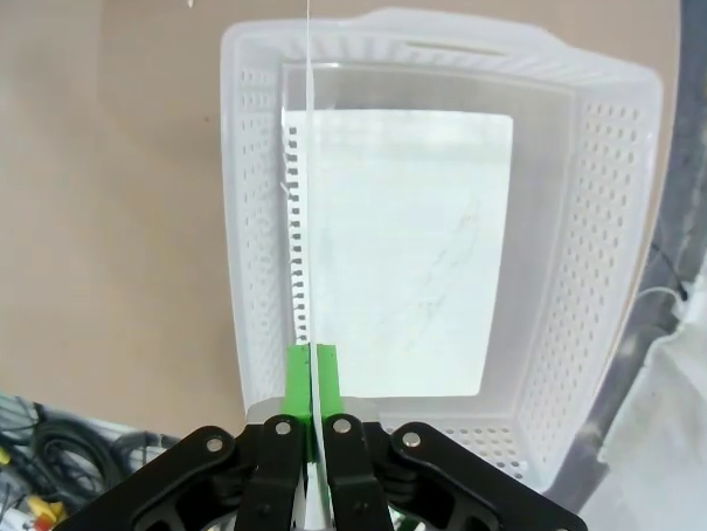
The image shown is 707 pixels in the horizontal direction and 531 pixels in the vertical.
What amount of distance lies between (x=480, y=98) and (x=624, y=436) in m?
1.697

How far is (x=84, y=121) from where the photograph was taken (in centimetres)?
24.4

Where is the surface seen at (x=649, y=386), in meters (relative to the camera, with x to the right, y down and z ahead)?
(1.105, 0.445, 1.272)

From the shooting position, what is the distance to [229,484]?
0.092m

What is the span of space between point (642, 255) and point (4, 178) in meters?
0.508

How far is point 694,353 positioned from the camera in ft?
3.498

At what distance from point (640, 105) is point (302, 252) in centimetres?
22.1

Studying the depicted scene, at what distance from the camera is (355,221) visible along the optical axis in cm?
26.7

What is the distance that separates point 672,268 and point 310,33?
5.040ft

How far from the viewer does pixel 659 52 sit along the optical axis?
0.698 feet

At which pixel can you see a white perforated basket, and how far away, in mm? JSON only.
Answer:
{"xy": [247, 219], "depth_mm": 207}

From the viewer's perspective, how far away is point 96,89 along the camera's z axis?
236mm

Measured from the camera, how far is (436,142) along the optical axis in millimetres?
247

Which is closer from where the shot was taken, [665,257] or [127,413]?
[127,413]

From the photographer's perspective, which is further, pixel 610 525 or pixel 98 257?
pixel 610 525

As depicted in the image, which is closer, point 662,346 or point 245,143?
point 245,143

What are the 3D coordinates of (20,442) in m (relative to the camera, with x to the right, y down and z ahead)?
(-0.634, 0.333, 0.577)

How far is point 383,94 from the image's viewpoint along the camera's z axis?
0.779 feet
